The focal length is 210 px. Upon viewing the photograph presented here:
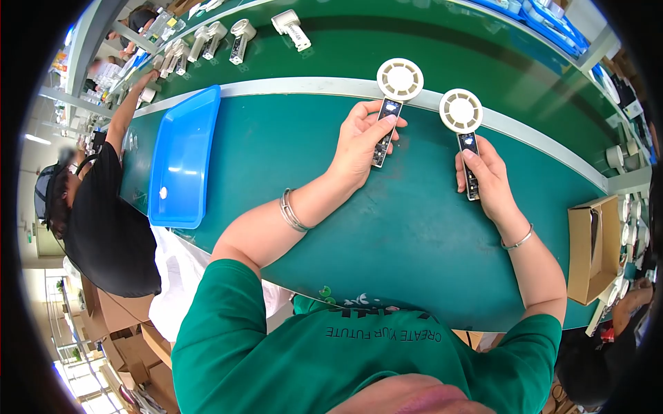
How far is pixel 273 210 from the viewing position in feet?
0.947

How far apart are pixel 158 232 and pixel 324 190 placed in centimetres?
56.9

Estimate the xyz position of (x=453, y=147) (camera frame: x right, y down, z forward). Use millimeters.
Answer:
(178, -100, 302)

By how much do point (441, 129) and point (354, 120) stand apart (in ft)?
0.493

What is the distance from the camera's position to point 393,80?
0.739ft

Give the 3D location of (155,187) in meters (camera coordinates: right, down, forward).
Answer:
(-0.527, -0.062, 0.417)

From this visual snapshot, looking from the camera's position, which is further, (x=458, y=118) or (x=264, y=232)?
(x=264, y=232)

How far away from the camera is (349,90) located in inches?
13.16

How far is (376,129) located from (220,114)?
37.8 centimetres

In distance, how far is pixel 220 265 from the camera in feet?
0.806

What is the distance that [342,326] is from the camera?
0.223 meters

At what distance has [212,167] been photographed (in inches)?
15.19

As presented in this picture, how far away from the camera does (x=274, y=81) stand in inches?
14.53

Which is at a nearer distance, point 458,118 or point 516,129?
point 458,118

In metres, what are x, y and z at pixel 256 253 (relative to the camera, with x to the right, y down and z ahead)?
(-0.126, 0.065, 0.286)

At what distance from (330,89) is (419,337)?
1.360ft

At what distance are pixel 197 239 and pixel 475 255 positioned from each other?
539mm

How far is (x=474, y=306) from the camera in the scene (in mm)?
277

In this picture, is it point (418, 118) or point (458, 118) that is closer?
point (458, 118)

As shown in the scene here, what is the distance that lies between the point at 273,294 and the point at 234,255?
62.1 cm

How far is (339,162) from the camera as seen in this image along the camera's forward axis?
266 millimetres
